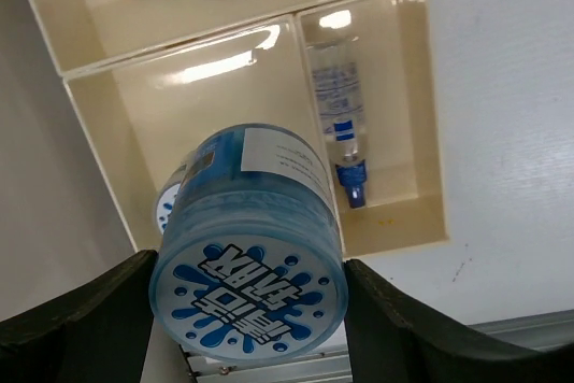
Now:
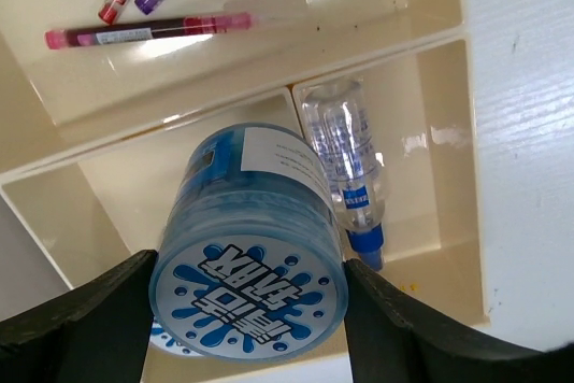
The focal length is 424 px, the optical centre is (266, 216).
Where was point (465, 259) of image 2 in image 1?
[434, 190]
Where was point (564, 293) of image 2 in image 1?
[530, 254]
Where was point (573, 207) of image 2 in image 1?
[533, 167]
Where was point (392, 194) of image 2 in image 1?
[377, 141]
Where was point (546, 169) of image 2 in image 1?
[508, 130]
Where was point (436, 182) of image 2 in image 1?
[414, 132]
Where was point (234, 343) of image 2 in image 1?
moved
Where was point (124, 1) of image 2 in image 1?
out of view
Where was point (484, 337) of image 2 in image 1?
on the gripper
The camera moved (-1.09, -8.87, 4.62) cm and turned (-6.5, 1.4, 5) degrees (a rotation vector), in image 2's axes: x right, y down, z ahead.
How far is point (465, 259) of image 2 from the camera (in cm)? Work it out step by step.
Match in image 1: (434, 190)
Lens distortion: small
Without the rotation = (434, 190) rotated by (6.5, -1.4, -5) degrees = (420, 127)
Shift in y = 127 - 259 = -132 px
Pixels from centre = 127 - 216 = -89 px
Depth = (focal length · move down - pixels from centre · move ahead) / shift = (424 · (-8.87) - (-89) · 4.62) / (-132) = (-3760.88 - (-411.18)) / (-132) = -3349.7 / (-132) = 25.4 cm
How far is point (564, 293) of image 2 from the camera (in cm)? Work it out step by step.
Match in image 1: (530, 254)
Lens distortion: small
Without the rotation = (530, 254) rotated by (6.5, -1.4, -5) degrees = (516, 183)
Shift in y = 183 - 293 = -110 px
Pixels from centre = 183 - 216 = -33 px
Depth = (focal length · move down - pixels from centre · move ahead) / shift = (424 · (-8.87) - (-33) · 4.62) / (-110) = (-3760.88 - (-152.46)) / (-110) = -3608.42 / (-110) = 32.8 cm
